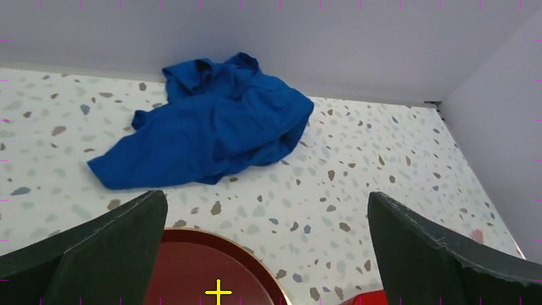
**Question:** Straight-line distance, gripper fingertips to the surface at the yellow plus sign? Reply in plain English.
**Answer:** The gap from the gripper tips to the surface at the yellow plus sign is around 35.6 cm.

